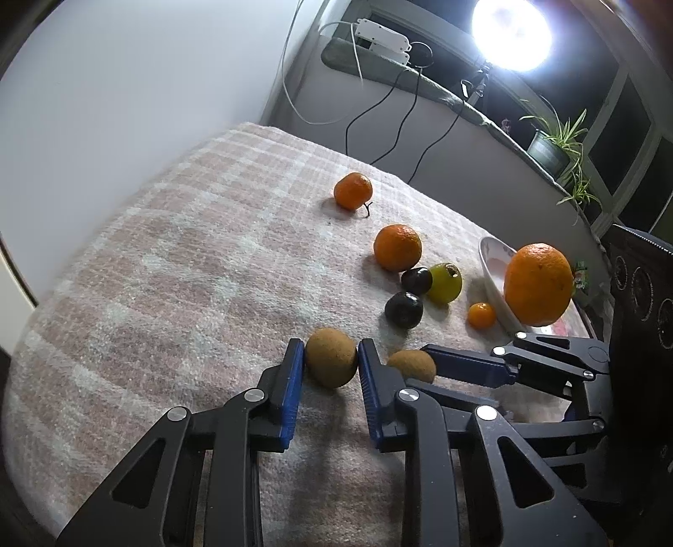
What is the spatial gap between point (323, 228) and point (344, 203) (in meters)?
0.047

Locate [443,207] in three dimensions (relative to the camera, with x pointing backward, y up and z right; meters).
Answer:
(-0.374, 0.115, 0.177)

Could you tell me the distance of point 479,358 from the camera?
0.392 ft

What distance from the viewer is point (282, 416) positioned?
0.237 ft

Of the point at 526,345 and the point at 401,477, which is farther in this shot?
the point at 526,345

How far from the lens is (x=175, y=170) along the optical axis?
0.190 meters

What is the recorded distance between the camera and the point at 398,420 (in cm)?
7.2

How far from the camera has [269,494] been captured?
0.250ft

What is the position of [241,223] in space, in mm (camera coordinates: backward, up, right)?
(-174, 40, -64)

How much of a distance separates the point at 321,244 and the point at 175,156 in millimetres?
187

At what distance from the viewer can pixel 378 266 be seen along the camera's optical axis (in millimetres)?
204

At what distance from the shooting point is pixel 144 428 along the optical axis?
0.072 m

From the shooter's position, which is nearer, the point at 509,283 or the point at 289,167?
the point at 509,283

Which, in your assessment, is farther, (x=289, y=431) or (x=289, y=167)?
(x=289, y=167)

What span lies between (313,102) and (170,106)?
442 millimetres

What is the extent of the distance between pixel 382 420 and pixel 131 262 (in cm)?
15.0

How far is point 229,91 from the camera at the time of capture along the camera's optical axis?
25.4 centimetres
